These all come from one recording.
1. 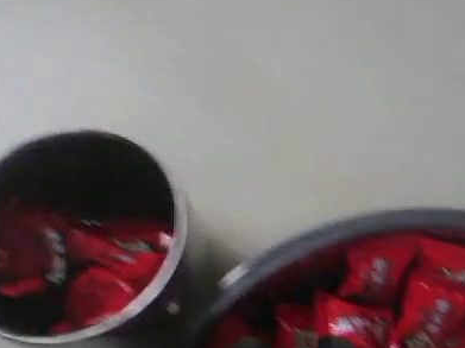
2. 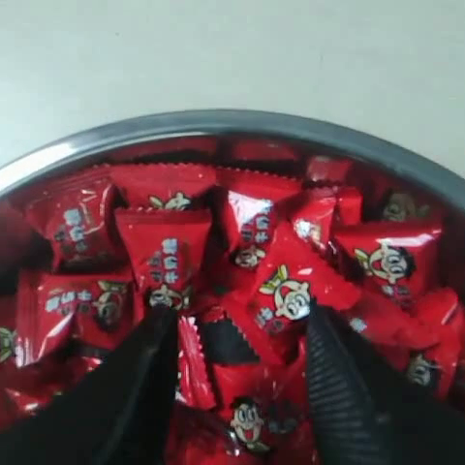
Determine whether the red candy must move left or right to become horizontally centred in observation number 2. right
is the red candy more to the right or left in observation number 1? right
